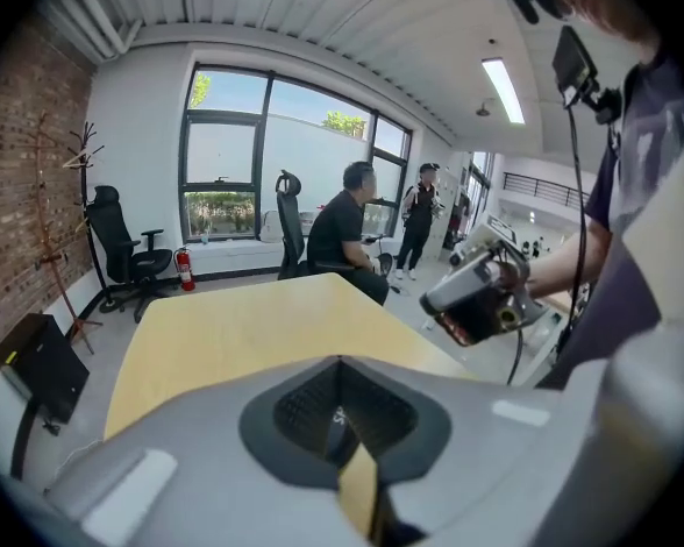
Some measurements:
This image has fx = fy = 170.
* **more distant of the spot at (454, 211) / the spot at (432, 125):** the spot at (454, 211)
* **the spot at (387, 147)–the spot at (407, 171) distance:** 56 centimeters
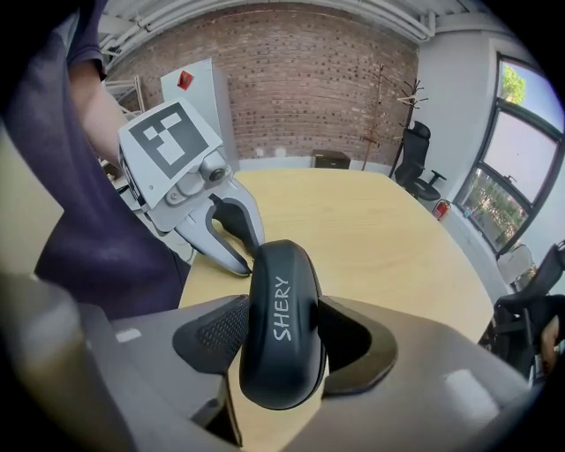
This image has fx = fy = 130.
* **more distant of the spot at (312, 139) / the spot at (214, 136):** the spot at (312, 139)
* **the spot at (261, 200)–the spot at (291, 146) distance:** 173 centimeters
